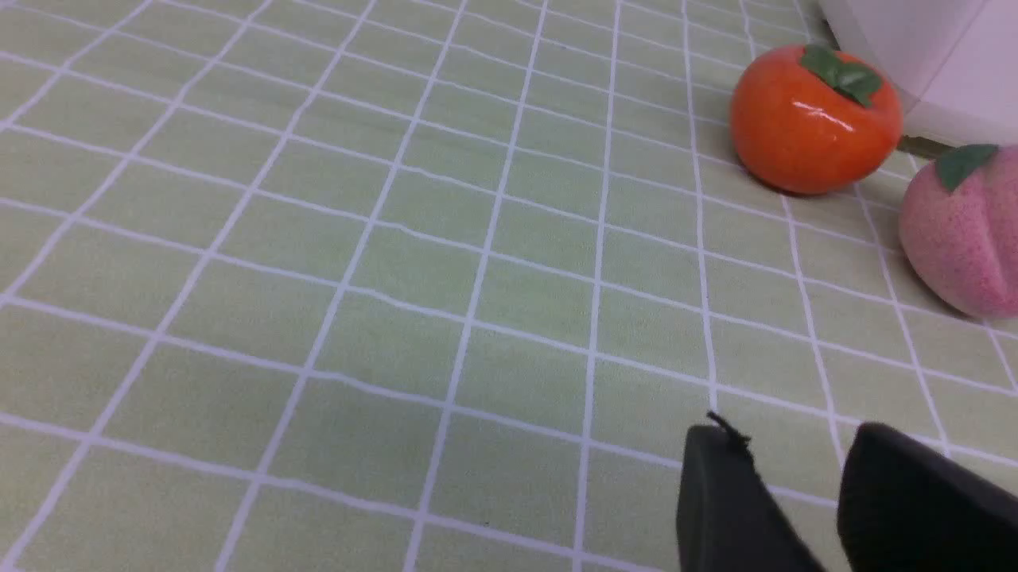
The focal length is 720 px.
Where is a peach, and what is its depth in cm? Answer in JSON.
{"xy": [962, 239], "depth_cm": 31.0}
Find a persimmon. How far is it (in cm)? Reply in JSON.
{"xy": [816, 120], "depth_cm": 33.6}
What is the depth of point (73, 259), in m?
0.240
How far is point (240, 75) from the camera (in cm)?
33.2
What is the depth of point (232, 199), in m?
0.276
